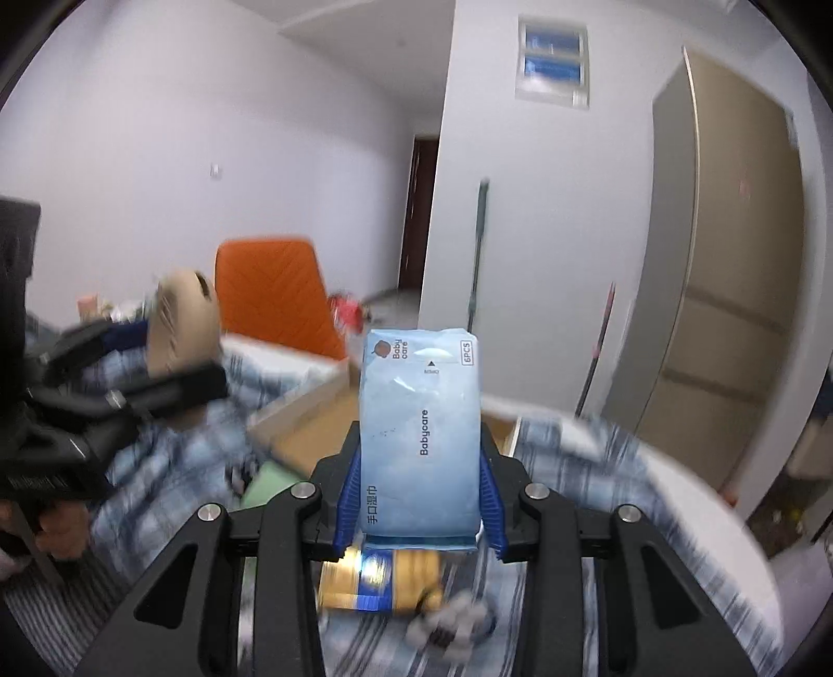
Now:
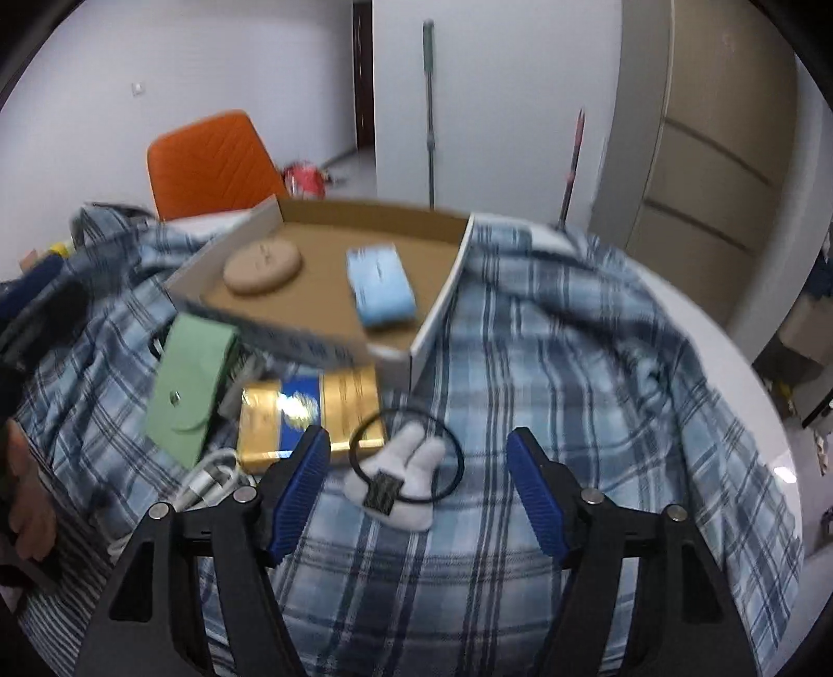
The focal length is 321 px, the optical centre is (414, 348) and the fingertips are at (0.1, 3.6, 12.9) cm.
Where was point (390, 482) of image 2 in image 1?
[444, 636]
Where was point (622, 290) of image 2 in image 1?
[630, 489]
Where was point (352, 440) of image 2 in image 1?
[419, 602]
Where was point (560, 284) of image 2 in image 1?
[582, 484]
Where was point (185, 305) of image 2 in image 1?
[264, 451]
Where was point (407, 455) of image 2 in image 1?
[456, 615]
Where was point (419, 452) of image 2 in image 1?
[464, 614]
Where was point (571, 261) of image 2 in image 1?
[593, 463]
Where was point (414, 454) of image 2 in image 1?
[461, 615]
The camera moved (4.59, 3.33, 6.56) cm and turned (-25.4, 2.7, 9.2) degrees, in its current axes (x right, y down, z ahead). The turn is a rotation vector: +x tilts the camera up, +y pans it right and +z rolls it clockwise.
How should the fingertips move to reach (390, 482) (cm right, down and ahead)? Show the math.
In image 1: (444, 636)
Lens distortion: too large to triangulate
Estimated depth ≈ 13.9 cm
Right of the camera ≈ -1.1 cm
Down from the camera ≈ 6.2 cm
From the fingertips = (right, down, depth) - fingertips = (-1.1, 6.2, 13.9) - (0.1, 3.6, 12.9) = (-1.2, 2.6, 1.0) cm
If I closed now, would that point be between the fingertips? no
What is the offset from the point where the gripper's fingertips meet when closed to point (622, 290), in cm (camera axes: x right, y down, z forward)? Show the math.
In image 1: (630, 489)
Lens distortion: too large to triangulate
Estimated depth ≈ 21.1 cm
Right of the camera ≈ 16.4 cm
Down from the camera ≈ -4.6 cm
From the fingertips = (right, down, depth) - fingertips = (16.4, -4.6, 21.1) - (0.1, 3.6, 12.9) = (16.3, -8.2, 8.2) cm
If I closed now, would that point be between the fingertips? no
